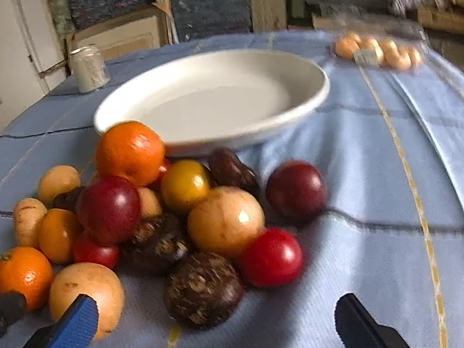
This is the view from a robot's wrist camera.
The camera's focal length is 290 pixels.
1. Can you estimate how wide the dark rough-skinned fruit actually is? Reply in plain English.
3.7 cm
